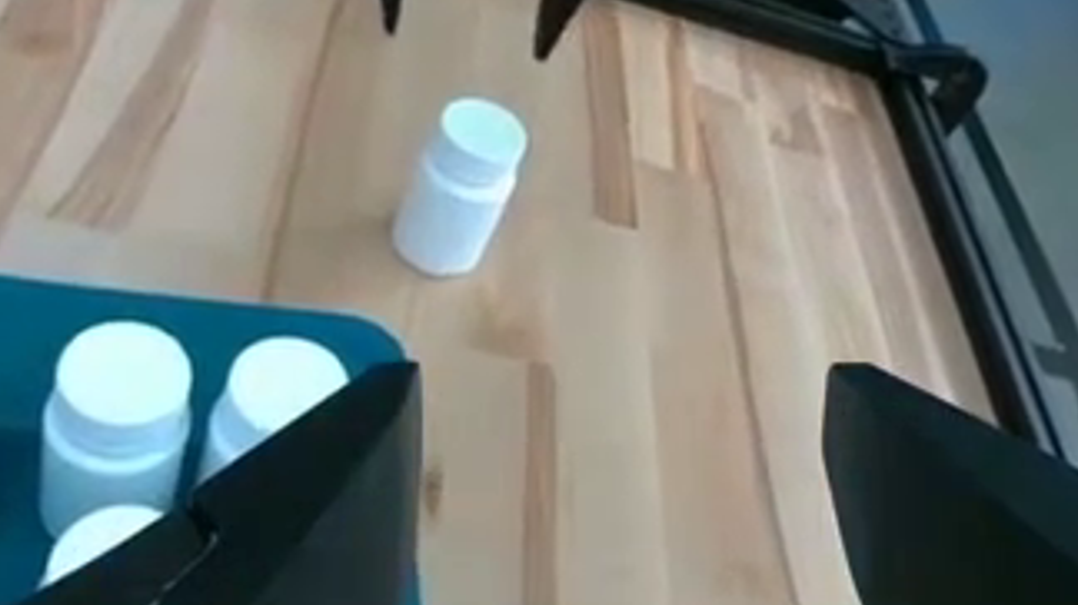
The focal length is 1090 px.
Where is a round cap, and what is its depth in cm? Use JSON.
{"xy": [480, 141], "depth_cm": 42.8}
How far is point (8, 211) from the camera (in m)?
0.415
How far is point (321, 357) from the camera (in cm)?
32.7
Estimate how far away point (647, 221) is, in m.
0.539
